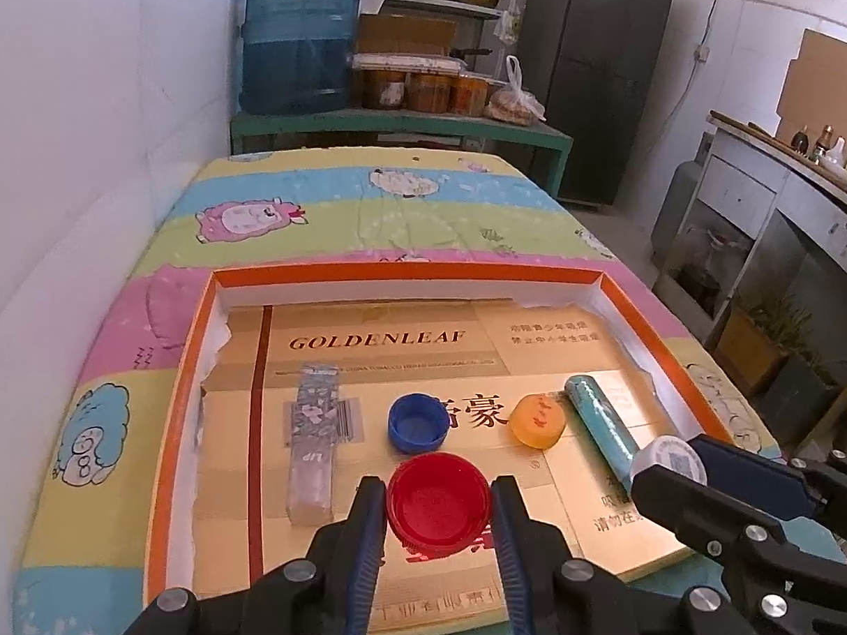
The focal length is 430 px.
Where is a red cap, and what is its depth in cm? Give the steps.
Pixel: (439, 499)
Opposite edges: (438, 452), (438, 557)
Span in pixels = 557 - 452 = 105 px
Physical span ~ 3.0 cm
Depth = focal length * physical span / span in pixels = 430 * 3.0 / 105 = 12.3 cm
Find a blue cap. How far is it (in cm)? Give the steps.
Pixel: (419, 418)
Opposite edges: (388, 423), (449, 423)
Span in pixels = 449 - 388 = 61 px
Physical span ~ 3.0 cm
Depth = focal length * physical span / span in pixels = 430 * 3.0 / 61 = 21.1 cm
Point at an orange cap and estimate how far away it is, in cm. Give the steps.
Pixel: (536, 418)
Opposite edges: (516, 406), (560, 435)
Span in pixels = sqrt((560 - 516)**2 + (435 - 406)**2) = 53 px
Physical span ~ 2.9 cm
Depth = focal length * physical span / span in pixels = 430 * 2.9 / 53 = 23.5 cm
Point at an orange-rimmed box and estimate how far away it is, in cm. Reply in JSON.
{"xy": [323, 282], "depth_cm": 27.9}
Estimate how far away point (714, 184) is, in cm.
110.4
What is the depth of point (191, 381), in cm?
19.9
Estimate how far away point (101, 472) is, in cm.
17.0
